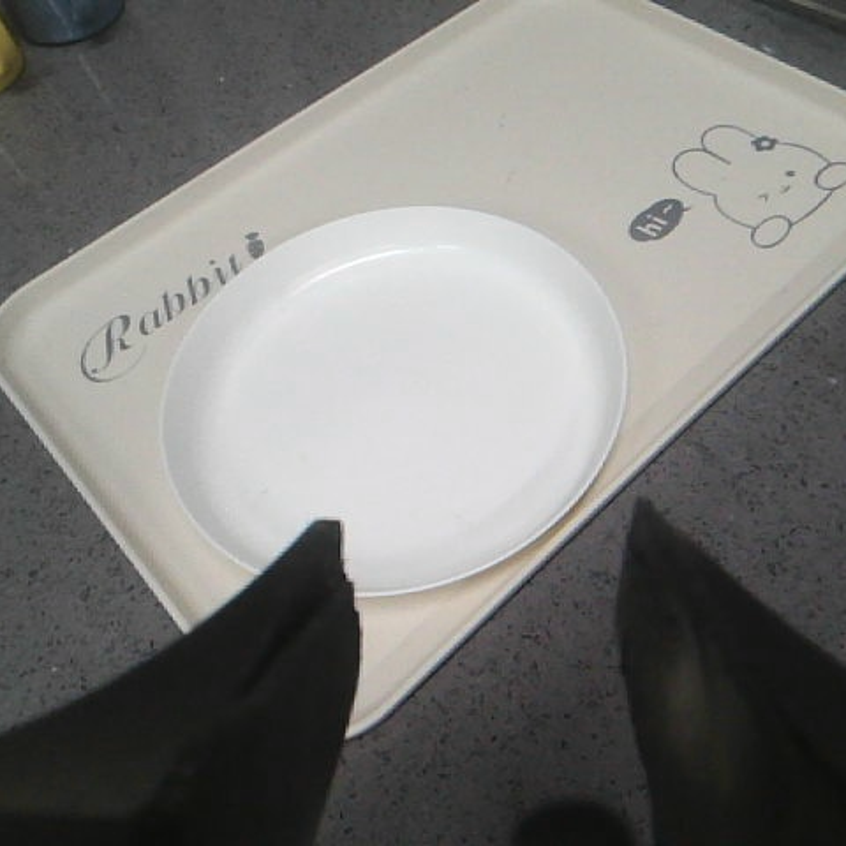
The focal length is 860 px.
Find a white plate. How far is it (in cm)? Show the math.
Location: (409, 378)
Edges: (166, 458), (623, 344)
Apparent size = sqrt((623 - 166)^2 + (458 - 344)^2) = 471 px
Real size: about 18.3 cm
Depth = focal length * real size / apparent size = 860 * 18.3 / 471 = 33.4 cm
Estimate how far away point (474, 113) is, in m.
0.46
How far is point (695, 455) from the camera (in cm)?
33.2
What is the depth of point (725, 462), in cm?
32.9
